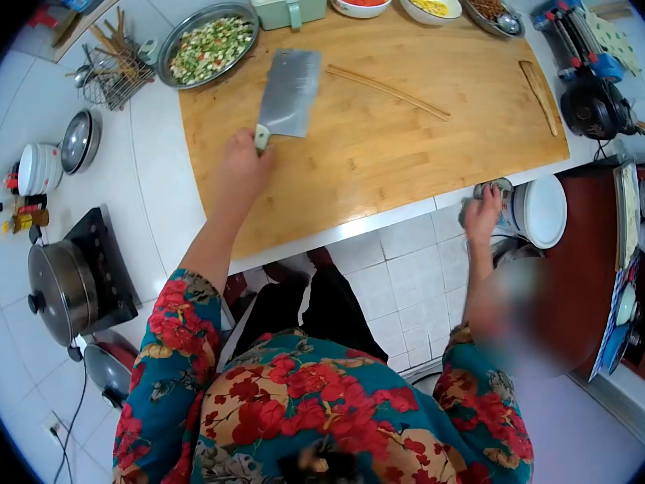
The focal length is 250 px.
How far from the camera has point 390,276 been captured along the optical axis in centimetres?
124.7

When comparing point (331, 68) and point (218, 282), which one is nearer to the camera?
point (218, 282)

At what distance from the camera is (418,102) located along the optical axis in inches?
15.57

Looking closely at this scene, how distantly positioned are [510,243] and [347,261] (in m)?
0.917

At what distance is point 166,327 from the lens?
0.716ft

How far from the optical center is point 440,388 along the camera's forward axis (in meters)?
0.263

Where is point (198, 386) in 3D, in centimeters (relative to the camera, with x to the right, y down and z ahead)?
(-12.7, 14.4, 19.6)

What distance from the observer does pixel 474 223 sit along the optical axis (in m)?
0.408

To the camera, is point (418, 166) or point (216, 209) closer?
point (216, 209)

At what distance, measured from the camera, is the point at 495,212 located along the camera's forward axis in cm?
41.0

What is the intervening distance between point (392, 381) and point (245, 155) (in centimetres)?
36.1

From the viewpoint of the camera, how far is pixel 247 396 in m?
0.182

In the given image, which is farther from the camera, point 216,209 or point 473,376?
point 216,209

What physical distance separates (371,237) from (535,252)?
0.880 meters

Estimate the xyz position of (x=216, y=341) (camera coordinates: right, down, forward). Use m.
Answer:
(-0.131, 0.120, 0.266)

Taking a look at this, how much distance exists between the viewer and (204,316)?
257mm

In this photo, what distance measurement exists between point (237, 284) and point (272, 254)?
31.75 inches

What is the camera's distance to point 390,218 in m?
0.453

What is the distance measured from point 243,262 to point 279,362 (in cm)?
24.8

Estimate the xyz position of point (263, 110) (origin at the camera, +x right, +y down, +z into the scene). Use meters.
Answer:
(-0.108, -0.233, 0.389)

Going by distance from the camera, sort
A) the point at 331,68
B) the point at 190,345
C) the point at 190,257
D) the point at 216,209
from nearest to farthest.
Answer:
the point at 190,345 < the point at 190,257 < the point at 216,209 < the point at 331,68

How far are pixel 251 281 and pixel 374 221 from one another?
38.13 inches

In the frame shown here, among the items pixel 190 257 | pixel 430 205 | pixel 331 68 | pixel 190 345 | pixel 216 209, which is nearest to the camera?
pixel 190 345
